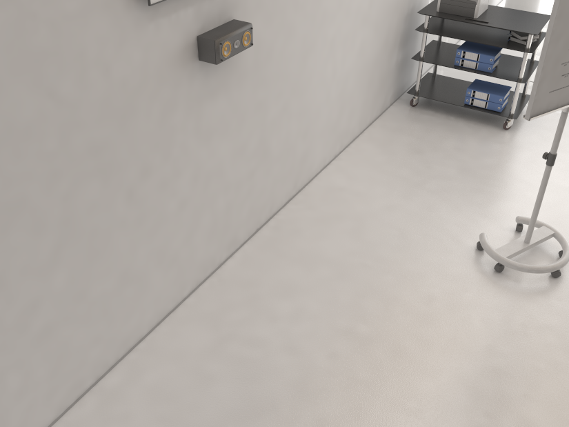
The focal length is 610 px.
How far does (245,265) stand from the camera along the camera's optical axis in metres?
3.71

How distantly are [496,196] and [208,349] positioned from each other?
238cm

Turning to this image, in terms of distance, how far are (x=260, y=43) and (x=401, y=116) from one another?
2.35m

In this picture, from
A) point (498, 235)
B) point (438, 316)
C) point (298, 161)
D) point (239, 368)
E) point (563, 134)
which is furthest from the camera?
point (563, 134)

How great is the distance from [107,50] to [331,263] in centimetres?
190

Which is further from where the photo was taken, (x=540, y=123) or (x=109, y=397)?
(x=540, y=123)

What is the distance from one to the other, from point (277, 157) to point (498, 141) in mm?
2122

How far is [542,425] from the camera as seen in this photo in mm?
2791

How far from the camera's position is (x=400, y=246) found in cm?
386

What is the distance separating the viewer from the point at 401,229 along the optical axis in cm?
401

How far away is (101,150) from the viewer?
2536 mm

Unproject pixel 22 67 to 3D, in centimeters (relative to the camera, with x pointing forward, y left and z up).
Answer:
(209, 89, 50)

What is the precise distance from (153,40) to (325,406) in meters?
1.82

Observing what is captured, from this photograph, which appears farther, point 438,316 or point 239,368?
point 438,316

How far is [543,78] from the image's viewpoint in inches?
115

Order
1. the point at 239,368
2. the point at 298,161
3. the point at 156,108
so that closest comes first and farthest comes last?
the point at 156,108 < the point at 239,368 < the point at 298,161

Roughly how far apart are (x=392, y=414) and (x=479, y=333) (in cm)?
74

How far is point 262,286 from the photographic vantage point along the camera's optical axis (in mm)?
3553

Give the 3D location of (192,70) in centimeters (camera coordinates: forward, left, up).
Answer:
(289, 43, 68)

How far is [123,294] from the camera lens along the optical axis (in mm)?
2964

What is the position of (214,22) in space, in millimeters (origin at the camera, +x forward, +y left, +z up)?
(2921, 335, 912)

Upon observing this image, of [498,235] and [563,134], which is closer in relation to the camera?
[498,235]

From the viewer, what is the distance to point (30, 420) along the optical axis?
2672 mm
